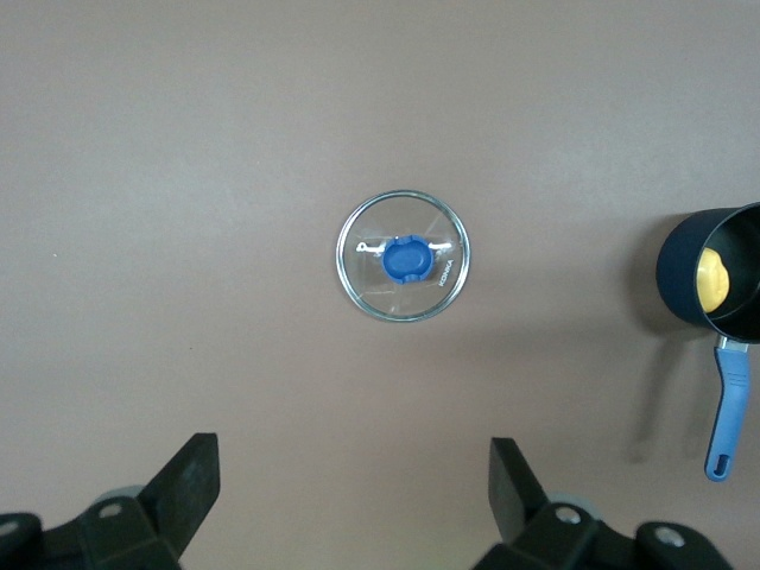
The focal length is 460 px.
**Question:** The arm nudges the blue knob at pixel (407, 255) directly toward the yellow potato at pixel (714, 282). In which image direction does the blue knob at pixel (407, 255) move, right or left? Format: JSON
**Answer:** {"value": "right"}

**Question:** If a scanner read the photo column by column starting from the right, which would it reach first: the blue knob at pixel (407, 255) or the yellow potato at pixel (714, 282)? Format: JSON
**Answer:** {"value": "the yellow potato"}

